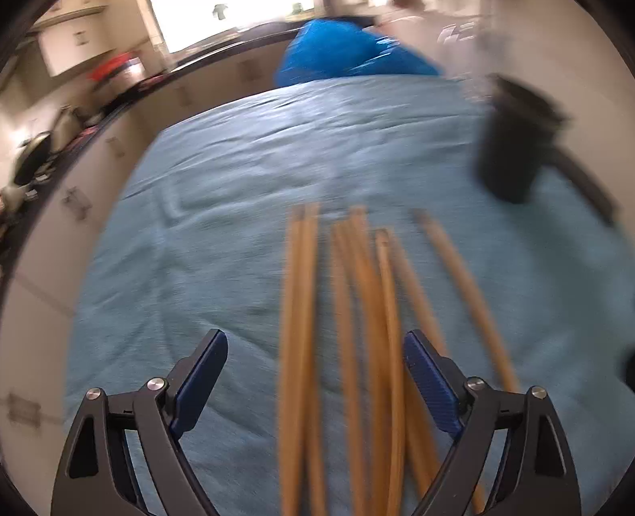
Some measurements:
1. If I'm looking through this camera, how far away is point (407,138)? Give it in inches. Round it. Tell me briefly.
Maybe 9 inches.
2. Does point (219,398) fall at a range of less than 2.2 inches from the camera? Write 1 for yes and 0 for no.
0
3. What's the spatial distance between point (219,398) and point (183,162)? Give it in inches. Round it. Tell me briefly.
Just about 12 inches.
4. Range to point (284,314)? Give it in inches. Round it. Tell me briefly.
It's roughly 6 inches from the lens.
